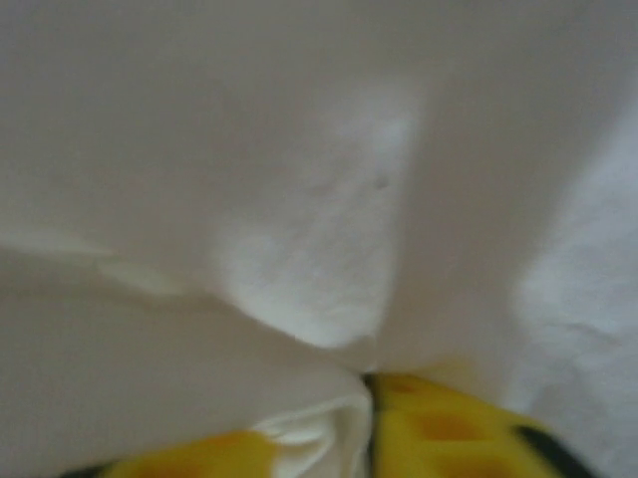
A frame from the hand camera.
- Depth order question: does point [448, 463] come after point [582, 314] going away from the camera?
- No.
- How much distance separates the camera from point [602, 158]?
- 110 mm.
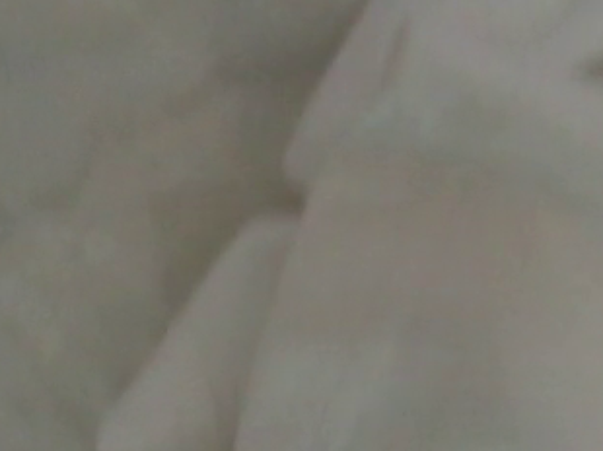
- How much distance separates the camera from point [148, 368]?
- 147 mm.
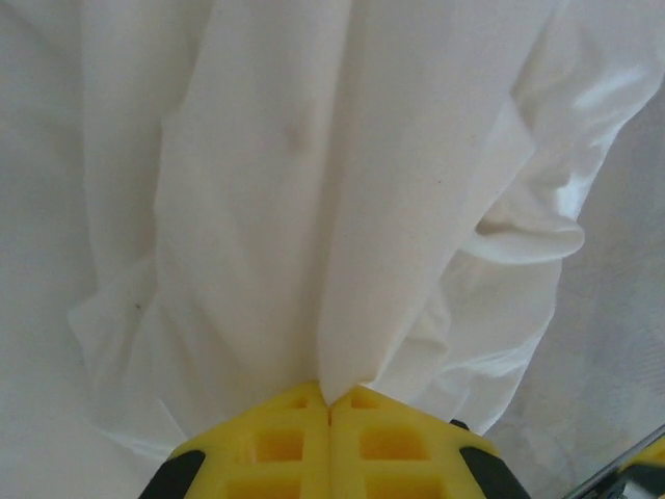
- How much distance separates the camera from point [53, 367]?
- 131 mm.
